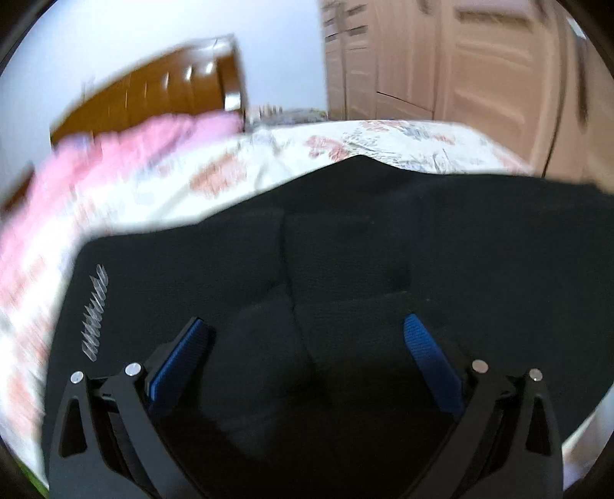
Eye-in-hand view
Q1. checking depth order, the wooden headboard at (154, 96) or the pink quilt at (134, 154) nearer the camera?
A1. The pink quilt

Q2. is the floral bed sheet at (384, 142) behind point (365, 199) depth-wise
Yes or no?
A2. Yes

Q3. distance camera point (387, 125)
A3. ~40.6 cm

